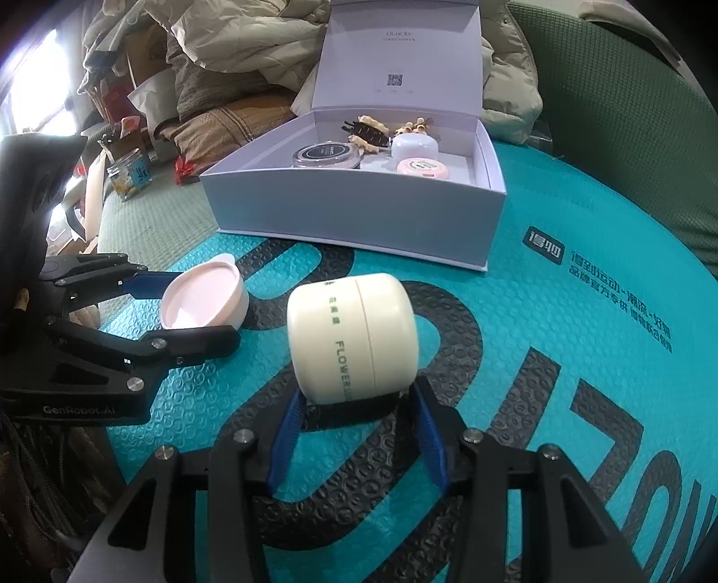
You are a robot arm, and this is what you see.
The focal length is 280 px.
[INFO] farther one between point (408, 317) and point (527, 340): Point (527, 340)
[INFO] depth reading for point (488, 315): 15 centimeters
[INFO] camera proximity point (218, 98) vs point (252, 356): Point (252, 356)
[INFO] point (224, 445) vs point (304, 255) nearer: Point (224, 445)
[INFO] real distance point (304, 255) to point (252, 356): 8 centimeters
